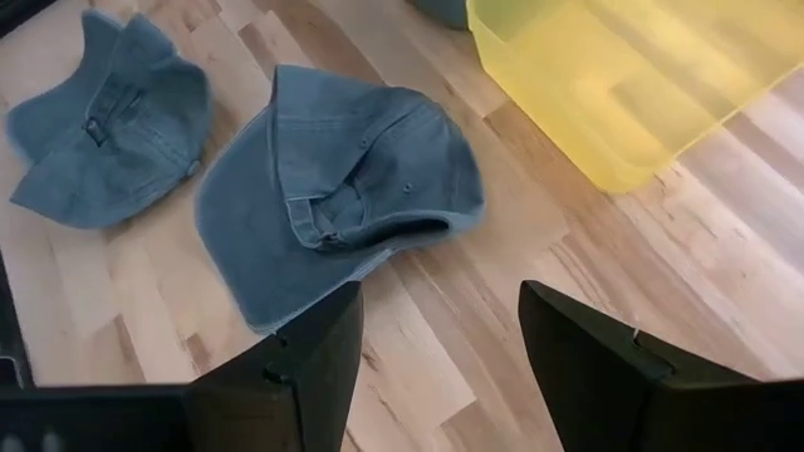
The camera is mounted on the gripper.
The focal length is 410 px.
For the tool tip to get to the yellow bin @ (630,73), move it 169 mm to the right, 59 mm up and 259 mm forward.
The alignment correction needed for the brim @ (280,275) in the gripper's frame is 114 mm to the left and 94 mm down.
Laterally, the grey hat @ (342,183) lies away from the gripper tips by 68 mm to the left.
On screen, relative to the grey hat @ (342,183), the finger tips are lower.
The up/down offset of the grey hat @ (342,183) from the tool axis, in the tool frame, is 30 mm down.
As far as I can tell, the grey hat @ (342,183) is 343 mm from the camera.
